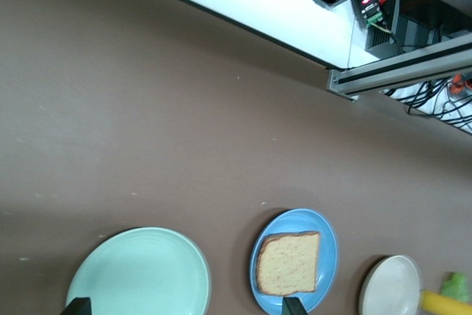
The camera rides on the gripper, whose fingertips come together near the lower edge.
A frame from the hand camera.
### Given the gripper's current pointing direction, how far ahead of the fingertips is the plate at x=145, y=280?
Around 30 cm forward.

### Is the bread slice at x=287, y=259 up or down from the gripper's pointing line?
It's down in the gripper's frame.

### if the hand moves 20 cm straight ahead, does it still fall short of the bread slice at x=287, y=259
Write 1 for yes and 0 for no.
1

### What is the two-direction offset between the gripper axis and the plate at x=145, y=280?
You'd move 8 cm to the left and 11 cm down.

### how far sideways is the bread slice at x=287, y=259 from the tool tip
From here, 15 cm to the right.

